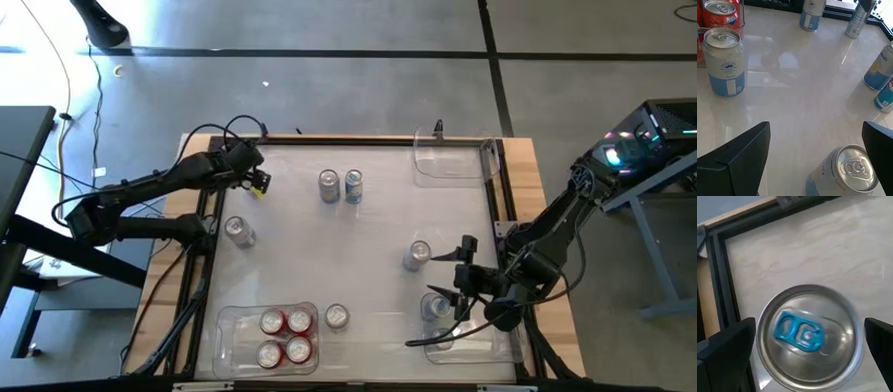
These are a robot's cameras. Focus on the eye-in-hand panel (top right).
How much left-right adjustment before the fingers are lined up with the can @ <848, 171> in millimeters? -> Right by 40 mm.
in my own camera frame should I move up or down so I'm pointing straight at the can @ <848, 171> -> Down.
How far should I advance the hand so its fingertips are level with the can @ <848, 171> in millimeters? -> 56 mm.
